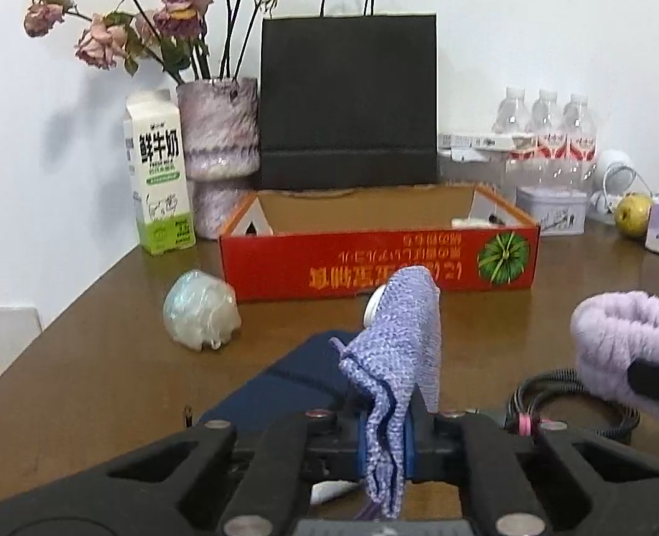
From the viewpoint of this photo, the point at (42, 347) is 39.8 cm away.
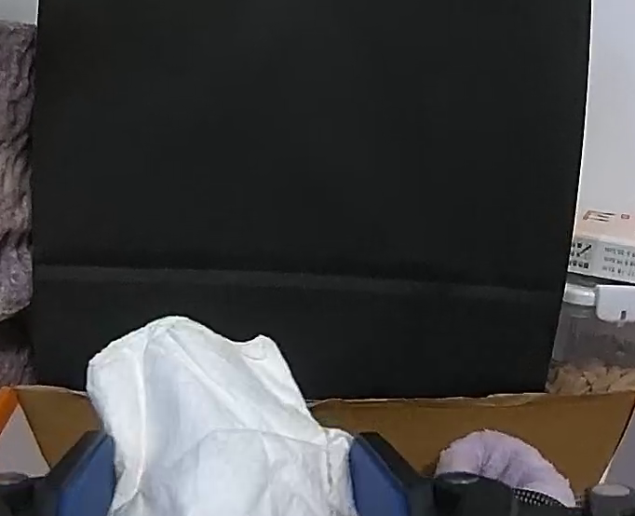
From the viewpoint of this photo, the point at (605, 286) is 33.3 cm away.
